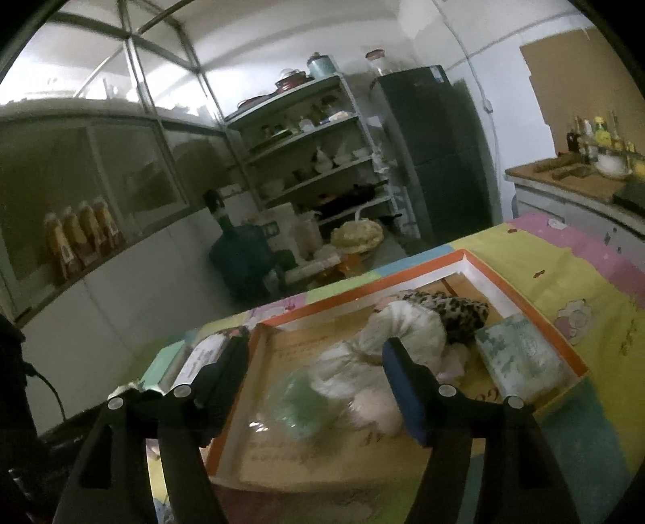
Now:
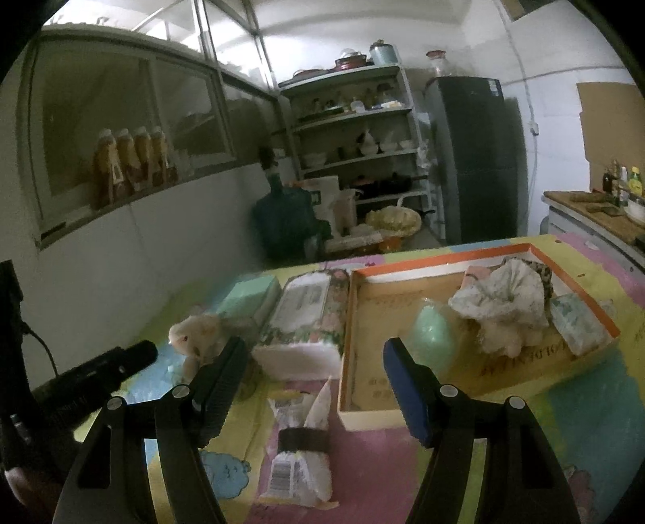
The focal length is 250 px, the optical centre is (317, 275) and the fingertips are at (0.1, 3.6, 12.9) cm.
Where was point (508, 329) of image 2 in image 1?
[379, 399]
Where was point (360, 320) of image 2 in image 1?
[263, 376]
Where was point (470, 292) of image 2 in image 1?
[334, 354]
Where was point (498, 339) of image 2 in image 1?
[368, 411]
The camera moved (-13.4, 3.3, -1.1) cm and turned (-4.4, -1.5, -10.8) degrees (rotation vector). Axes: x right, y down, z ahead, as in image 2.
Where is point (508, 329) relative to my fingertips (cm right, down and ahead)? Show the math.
Same point in image 1: (379, 399)
Lens distortion: too large to triangulate
Depth by eye ≈ 16.7 cm
Right of the camera ≈ 16.7 cm
Down from the camera ≈ 4.7 cm
From the fingertips = (right, down, depth) − fingertips = (16.7, 4.7, 16.7) − (0.1, 3.6, 12.9) = (16.6, 1.1, 3.8) cm
If I closed now, would that point be between the fingertips? no
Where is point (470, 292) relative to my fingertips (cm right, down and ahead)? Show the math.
Same point in image 1: (334, 354)
Lens distortion: too large to triangulate
Depth by eye ≈ 20.2 cm
Right of the camera ≈ 14.4 cm
Down from the camera ≈ 1.6 cm
From the fingertips = (right, down, depth) − fingertips = (14.4, 1.6, 20.2) − (0.1, 3.6, 12.9) = (14.3, -2.0, 7.3) cm
If I closed now, would that point be between the fingertips? no
